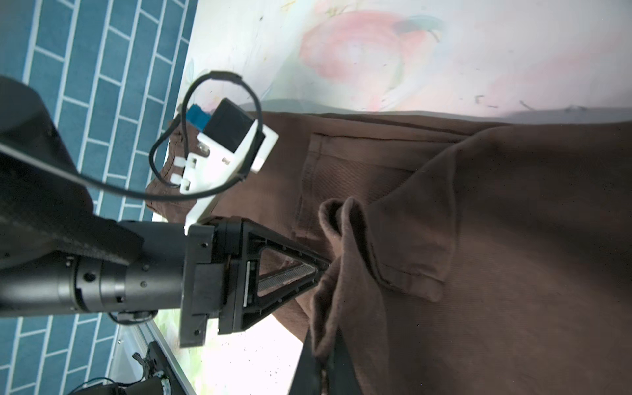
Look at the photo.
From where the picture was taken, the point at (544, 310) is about 5.3 inches away.
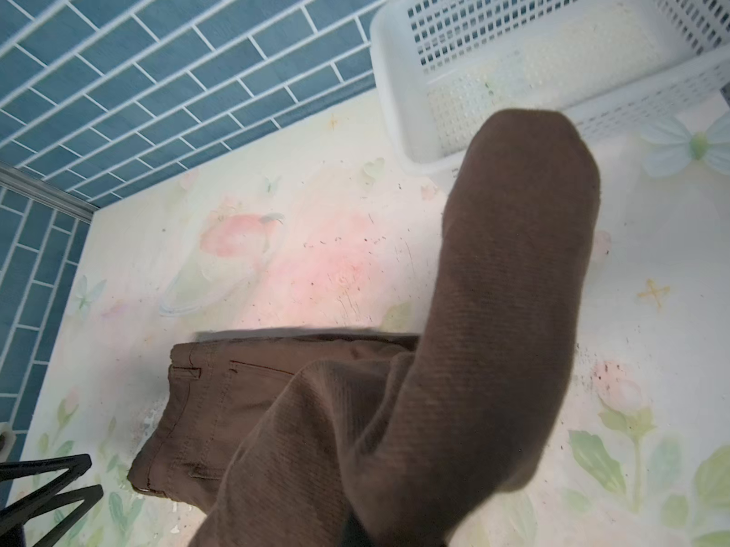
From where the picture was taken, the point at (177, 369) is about 18.7 inches away.
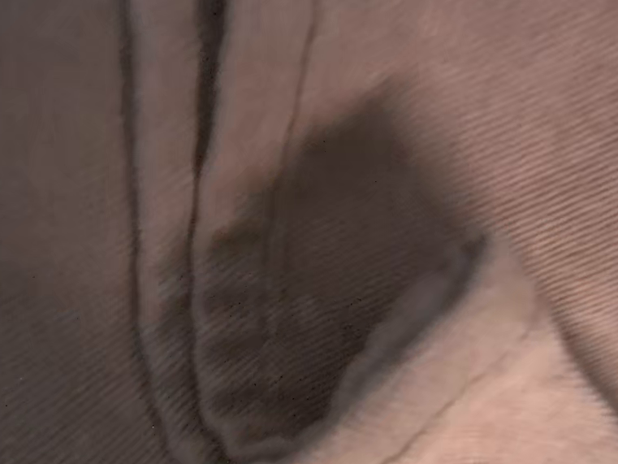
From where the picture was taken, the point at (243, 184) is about 3.3 inches away.
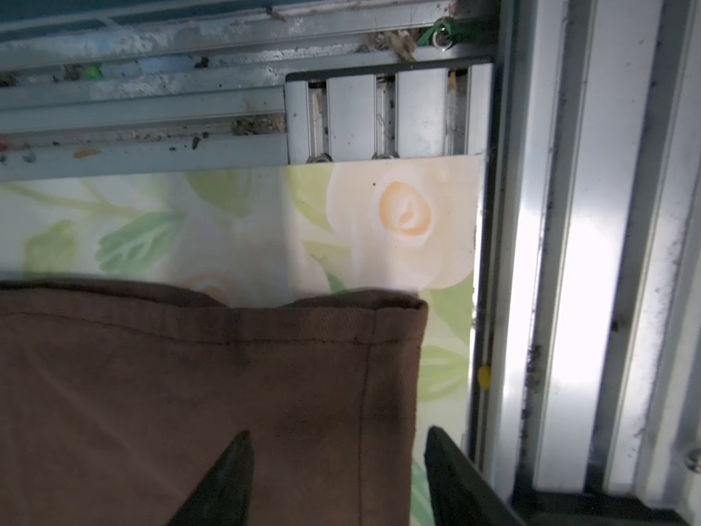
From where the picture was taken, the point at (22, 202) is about 5.2 inches away.
